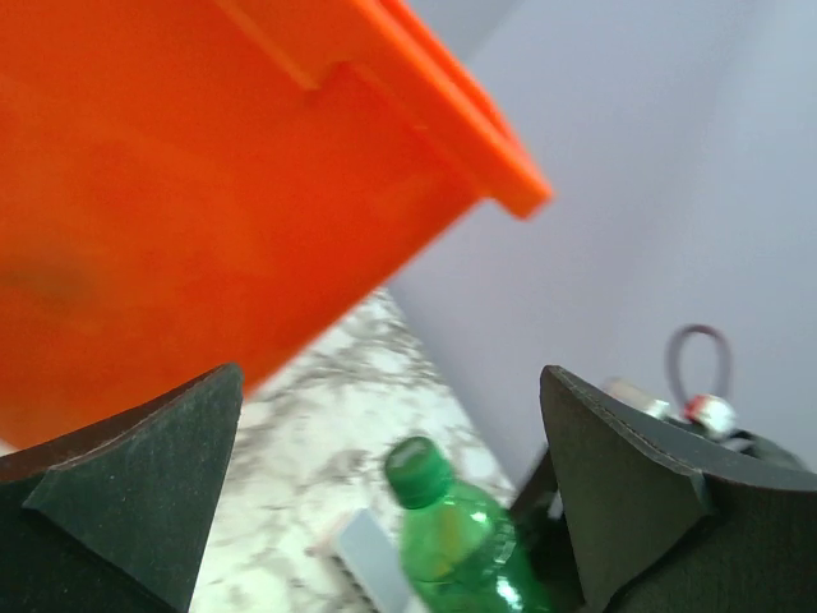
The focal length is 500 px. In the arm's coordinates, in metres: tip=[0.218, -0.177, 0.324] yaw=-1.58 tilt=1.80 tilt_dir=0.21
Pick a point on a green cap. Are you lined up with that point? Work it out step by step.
Green cap: at (418, 471)
Spot straight below the gripper: below the picture
Offset right in the picture ≈ 0.069 m
Offset up in the picture ≈ 0.042 m
Picture right, in the arm's axes = (cos(yaw), sin(yaw)) = (cos(-1.58), sin(-1.58)) = (-0.009, -1.000)
Picture up, in the arm's axes = (-sin(yaw), cos(yaw)) = (1.000, -0.009)
Move = offset right * picture right + offset up * picture up = 0.069 * (-0.009, -1.000) + 0.042 * (1.000, -0.009) = (0.041, -0.069) m
Goal = tip + move = (0.218, -0.177) + (0.041, -0.069) = (0.259, -0.246) m
Distance to move = sqrt(0.041^2 + (-0.069)^2) = 0.080 m
Lined up (within 0.02 m)? 0.080 >= 0.02, so no
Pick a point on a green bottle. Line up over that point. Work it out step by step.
Green bottle: at (464, 561)
Spot straight below the gripper: below the picture
Offset right in the picture ≈ 0.111 m
Offset up in the picture ≈ 0.022 m
Picture right, in the arm's axes = (cos(yaw), sin(yaw)) = (cos(-1.58), sin(-1.58)) = (-0.009, -1.000)
Picture up, in the arm's axes = (-sin(yaw), cos(yaw)) = (1.000, -0.009)
Move = offset right * picture right + offset up * picture up = 0.111 * (-0.009, -1.000) + 0.022 * (1.000, -0.009) = (0.021, -0.111) m
Goal = tip + move = (0.218, -0.177) + (0.021, -0.111) = (0.239, -0.288) m
Distance to move = sqrt(0.021^2 + (-0.111)^2) = 0.113 m
Lined up before moving (within 0.02 m)? 0.113 >= 0.02, so no
